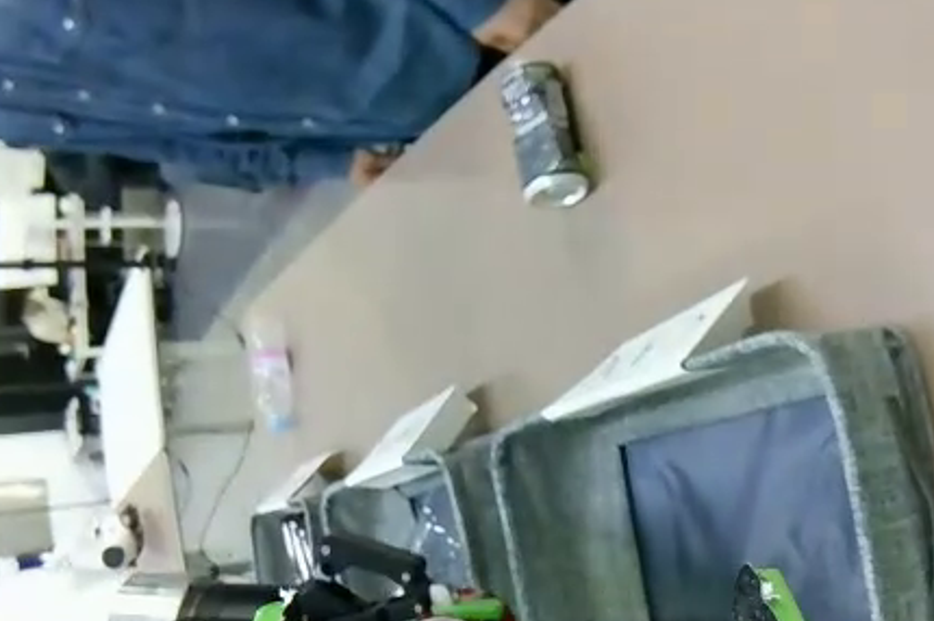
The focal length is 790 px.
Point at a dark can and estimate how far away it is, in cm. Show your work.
Position in the image: (548, 150)
Opposite edges: (516, 141), (573, 128)
Span in the image = √((573 - 516)² + (141 - 128)²) = 58 px
Actual span ≈ 4.7 cm
Distance from the camera = focal length × actual span / span in the image = 790 × 4.7 / 58 = 64.0 cm
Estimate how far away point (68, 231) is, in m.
4.38
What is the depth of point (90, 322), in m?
4.67
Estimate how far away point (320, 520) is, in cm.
90.1
